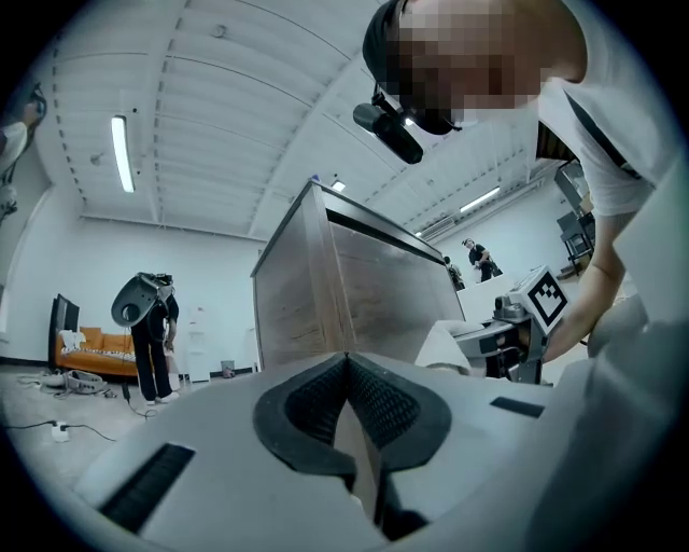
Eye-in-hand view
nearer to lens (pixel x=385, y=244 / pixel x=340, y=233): pixel x=340, y=233
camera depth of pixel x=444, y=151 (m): 2.15
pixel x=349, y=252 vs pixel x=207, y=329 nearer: pixel x=349, y=252
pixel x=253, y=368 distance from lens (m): 2.59
